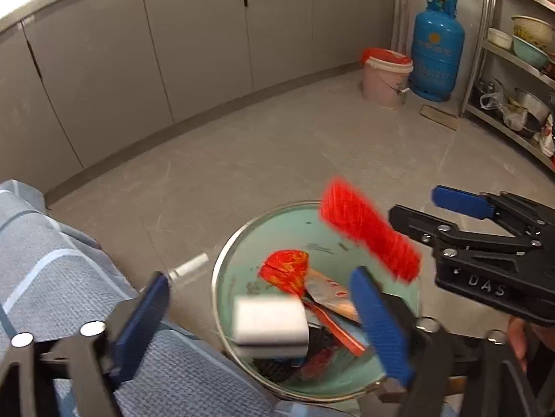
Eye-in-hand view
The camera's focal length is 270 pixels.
### If you use the crumpled red wrapper as a reference, is the grey checked cloth seen at column 52, row 264 on the left or the right in the photo?
left

### The grey checked cloth seen at column 52, row 264 is fixed in place. Closer to the camera or farther from it: which way does the crumpled red wrapper have to go to reach it?
closer

### Is the crumpled red wrapper too wide for a parallel gripper with a 100 mm stroke? (Y/N)
N.

